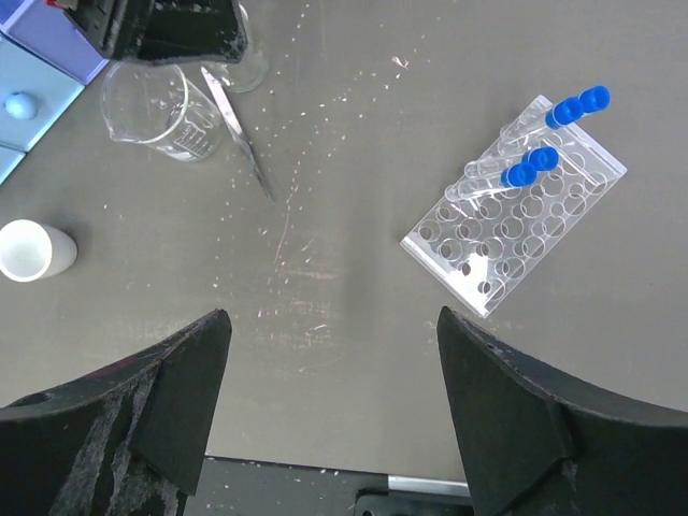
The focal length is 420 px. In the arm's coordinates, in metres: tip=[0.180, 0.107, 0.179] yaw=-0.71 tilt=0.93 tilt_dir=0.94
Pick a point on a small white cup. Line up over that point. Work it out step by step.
Small white cup: at (37, 252)
Going straight down, the gripper lands at: (361, 300)
Offset right in the picture ≈ -0.236 m
Offset up in the picture ≈ 0.034 m
Picture right, in the arm's axes = (cos(yaw), sin(yaw)) = (cos(-0.71), sin(-0.71)) = (0.758, -0.652)
Picture up, in the arm's axes = (-sin(yaw), cos(yaw)) = (0.652, 0.758)
Move = offset right · picture right + offset up · picture up = -0.236 · (0.758, -0.652) + 0.034 · (0.652, 0.758) = (-0.157, 0.180) m
New position = tip + move = (0.180, 0.107) + (-0.157, 0.180) = (0.023, 0.287) m
Distance to move = √((-0.157)² + 0.180²) = 0.239 m
Lined up to begin with (within 0.02 m)? 0.239 ≥ 0.02, so no
